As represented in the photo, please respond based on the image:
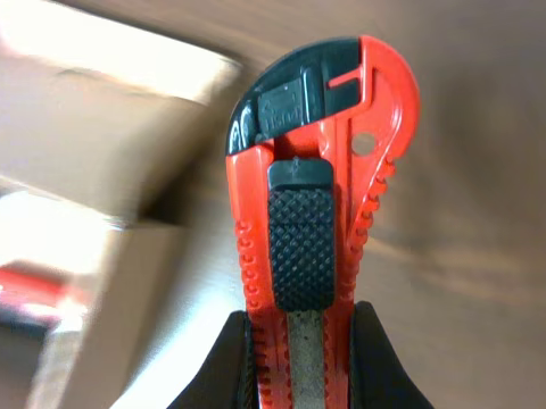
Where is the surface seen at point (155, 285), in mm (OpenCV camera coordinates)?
(-87, 60, 281)

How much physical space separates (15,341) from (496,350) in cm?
35.3

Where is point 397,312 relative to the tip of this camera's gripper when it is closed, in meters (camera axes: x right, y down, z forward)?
(0.084, 0.044, 0.167)

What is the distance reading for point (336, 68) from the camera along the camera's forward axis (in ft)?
0.218

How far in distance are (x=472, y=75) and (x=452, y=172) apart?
0.075 meters

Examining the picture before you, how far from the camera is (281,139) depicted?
7.0 centimetres

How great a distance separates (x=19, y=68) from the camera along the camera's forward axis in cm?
27.6

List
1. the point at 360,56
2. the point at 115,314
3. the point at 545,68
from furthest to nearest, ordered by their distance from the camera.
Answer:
1. the point at 545,68
2. the point at 115,314
3. the point at 360,56

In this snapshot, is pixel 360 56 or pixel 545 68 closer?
pixel 360 56

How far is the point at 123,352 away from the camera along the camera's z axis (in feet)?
0.860

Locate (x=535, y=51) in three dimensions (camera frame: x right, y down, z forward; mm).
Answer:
(197, -115, 261)

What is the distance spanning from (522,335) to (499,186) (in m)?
0.108

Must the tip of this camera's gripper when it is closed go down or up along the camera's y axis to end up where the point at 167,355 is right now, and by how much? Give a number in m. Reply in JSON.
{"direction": "down", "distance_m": 0.077}

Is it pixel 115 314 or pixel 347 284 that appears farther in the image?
pixel 115 314

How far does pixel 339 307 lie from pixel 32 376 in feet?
0.990

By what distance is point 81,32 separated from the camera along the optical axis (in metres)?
0.273

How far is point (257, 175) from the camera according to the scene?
0.236 ft

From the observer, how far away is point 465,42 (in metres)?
0.267

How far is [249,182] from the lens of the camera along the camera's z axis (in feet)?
0.239

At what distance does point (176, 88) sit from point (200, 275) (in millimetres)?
139

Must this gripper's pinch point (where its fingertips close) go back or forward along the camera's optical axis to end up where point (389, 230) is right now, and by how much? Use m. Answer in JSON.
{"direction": "forward", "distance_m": 0.170}

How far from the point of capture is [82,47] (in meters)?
0.279

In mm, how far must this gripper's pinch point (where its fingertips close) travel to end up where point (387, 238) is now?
187

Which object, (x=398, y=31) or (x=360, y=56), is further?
(x=398, y=31)

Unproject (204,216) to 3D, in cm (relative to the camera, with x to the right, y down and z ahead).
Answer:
(-5.1, 0.9, 28.0)

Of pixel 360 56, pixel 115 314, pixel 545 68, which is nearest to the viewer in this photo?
pixel 360 56

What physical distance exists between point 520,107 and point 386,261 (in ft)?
0.501
